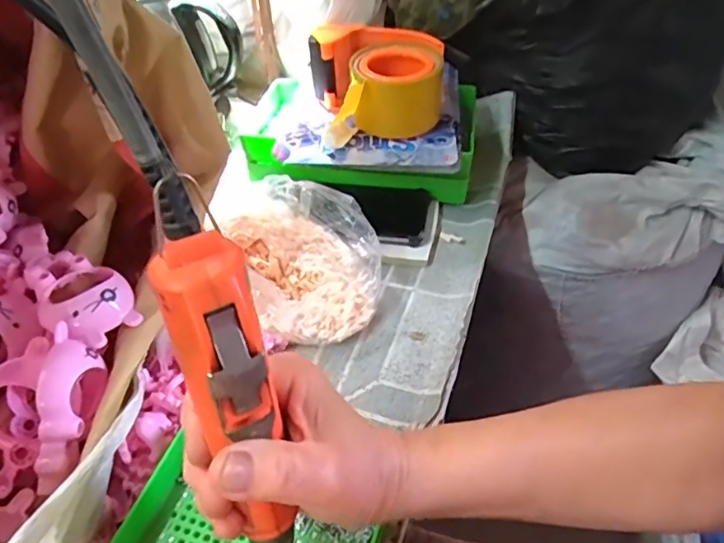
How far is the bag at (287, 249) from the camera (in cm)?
48.7
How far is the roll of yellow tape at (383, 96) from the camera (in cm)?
53.1
